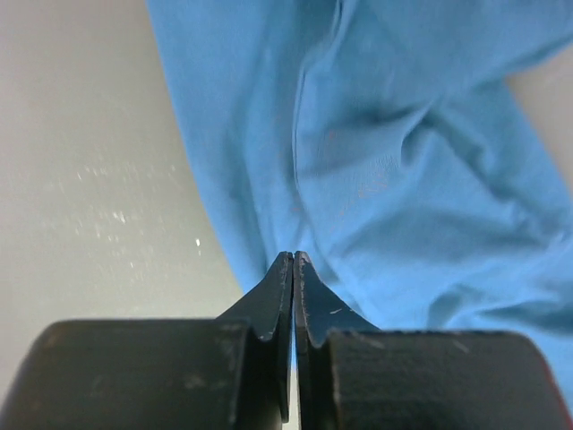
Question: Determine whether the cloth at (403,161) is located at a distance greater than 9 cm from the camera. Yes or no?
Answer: Yes.

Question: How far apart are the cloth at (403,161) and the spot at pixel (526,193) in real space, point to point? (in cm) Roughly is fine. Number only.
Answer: 8

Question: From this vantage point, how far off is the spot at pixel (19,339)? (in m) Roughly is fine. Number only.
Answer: 0.22

